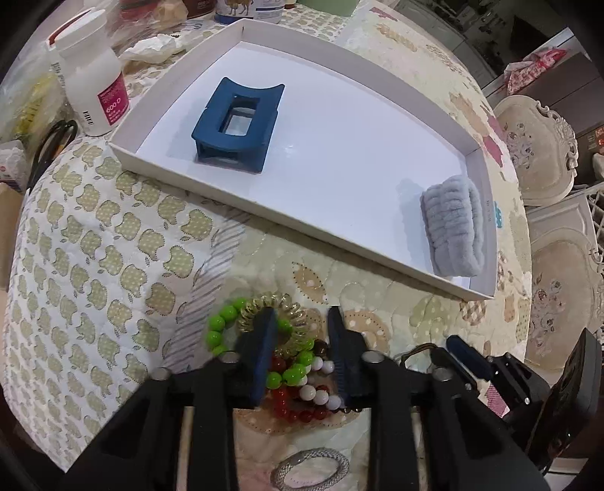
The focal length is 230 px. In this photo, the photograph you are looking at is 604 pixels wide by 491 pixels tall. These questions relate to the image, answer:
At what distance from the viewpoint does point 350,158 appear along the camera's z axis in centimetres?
17.7

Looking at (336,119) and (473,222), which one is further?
(336,119)

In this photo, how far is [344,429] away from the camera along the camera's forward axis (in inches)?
5.40

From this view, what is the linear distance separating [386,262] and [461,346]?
4.72 inches

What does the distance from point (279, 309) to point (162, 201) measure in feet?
0.342

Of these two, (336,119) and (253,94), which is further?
(336,119)

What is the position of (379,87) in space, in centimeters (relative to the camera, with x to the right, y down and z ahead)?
(8.9, -19.1, 20.6)

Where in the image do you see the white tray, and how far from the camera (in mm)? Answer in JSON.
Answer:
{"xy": [302, 223], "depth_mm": 125}

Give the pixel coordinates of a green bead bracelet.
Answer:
(218, 325)

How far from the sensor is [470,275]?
6.01 inches

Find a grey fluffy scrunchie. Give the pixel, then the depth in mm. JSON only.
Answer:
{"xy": [453, 223], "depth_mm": 156}

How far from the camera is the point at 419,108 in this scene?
21.3 centimetres

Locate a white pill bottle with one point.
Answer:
(92, 75)

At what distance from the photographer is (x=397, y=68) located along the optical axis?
0.829 feet

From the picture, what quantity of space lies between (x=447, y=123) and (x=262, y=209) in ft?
0.864

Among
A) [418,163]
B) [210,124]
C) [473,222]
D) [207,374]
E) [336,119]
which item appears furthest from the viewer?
[418,163]

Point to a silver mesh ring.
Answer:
(309, 470)

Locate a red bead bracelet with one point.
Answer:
[290,410]

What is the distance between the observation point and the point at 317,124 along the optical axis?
17.5 centimetres

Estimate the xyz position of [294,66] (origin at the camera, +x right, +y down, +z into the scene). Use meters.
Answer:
(-0.008, -0.196, 0.186)

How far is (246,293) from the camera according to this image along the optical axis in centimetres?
13.8

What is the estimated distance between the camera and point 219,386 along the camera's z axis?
6.1 centimetres

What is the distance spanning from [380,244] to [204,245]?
12.5 centimetres
